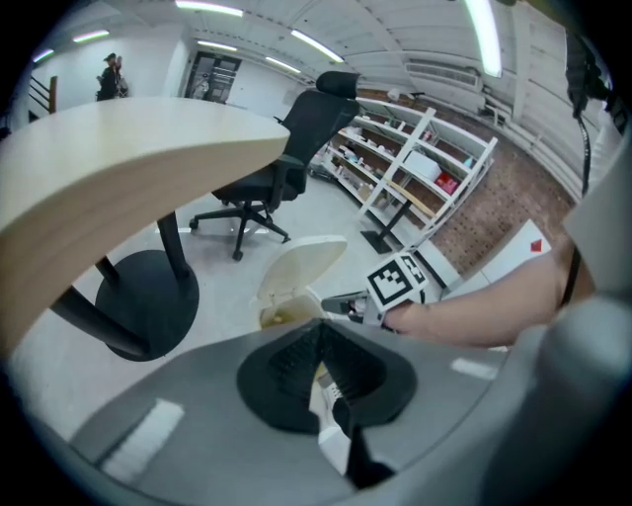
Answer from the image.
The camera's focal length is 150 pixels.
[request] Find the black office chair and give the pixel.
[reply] (x=286, y=168)
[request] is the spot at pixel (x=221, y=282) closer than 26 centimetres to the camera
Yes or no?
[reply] no
